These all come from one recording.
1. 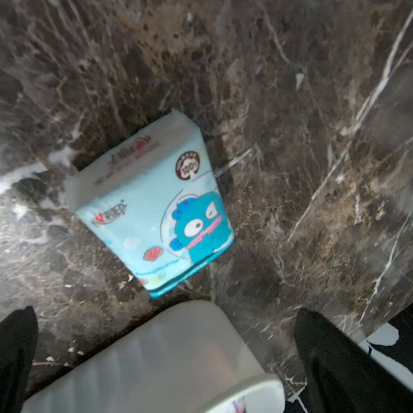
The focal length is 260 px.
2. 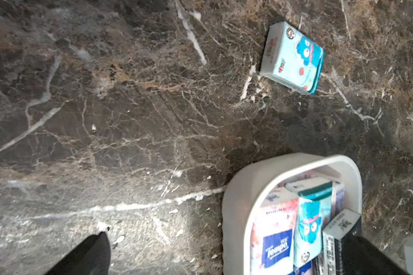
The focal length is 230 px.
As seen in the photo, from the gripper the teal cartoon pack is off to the right.
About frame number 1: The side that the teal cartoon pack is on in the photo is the left.
